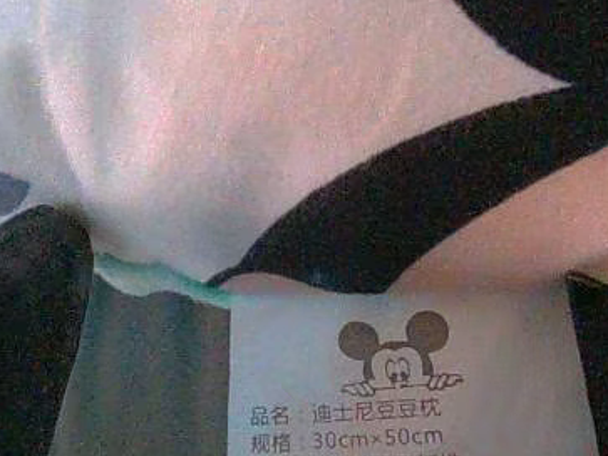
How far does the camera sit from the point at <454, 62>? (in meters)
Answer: 0.068 meters
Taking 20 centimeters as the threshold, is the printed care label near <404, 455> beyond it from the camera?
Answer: No
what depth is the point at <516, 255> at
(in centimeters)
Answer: 8.4 centimeters
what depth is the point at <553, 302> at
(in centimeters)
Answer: 10.0 centimeters
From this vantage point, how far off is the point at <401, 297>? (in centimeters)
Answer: 10.4 centimeters
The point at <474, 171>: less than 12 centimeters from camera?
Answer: Yes
